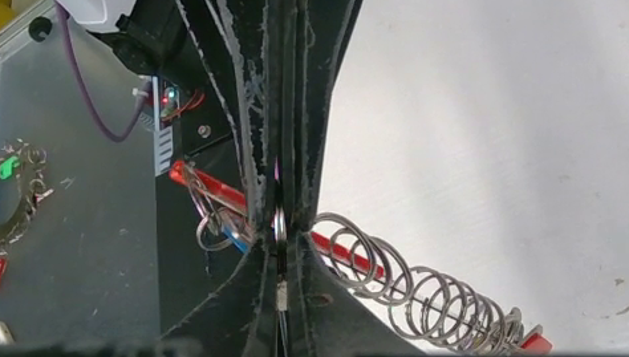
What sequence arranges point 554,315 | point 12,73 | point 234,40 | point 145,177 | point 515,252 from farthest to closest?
1. point 12,73
2. point 145,177
3. point 515,252
4. point 554,315
5. point 234,40

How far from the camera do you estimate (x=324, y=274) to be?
10.9cm

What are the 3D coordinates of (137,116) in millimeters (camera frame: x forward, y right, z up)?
(672, -212, 74)

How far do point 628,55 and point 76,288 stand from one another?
58.3cm

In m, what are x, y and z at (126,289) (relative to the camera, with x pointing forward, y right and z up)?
(0.596, -0.199, -0.118)

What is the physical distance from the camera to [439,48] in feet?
1.623

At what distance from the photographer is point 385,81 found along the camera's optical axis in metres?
0.513

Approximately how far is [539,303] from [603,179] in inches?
3.70

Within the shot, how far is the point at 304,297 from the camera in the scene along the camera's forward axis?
0.316ft

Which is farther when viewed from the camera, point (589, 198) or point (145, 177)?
point (145, 177)

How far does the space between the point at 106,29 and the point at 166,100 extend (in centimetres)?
13.3

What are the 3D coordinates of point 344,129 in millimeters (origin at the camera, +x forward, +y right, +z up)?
(518, 26, 44)

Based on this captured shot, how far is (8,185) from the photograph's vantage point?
0.774 meters

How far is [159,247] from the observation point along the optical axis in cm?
58.9

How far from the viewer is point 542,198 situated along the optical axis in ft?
1.350

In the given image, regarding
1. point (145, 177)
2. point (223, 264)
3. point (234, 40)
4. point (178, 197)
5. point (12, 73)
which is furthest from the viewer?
point (12, 73)

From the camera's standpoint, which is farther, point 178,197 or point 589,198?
point 178,197

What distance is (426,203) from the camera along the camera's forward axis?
1.491 feet

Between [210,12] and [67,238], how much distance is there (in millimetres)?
604

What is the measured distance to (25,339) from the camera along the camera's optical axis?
65.5cm

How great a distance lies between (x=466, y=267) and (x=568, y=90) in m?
0.150

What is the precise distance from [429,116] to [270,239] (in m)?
0.369

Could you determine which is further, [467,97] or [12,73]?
[12,73]
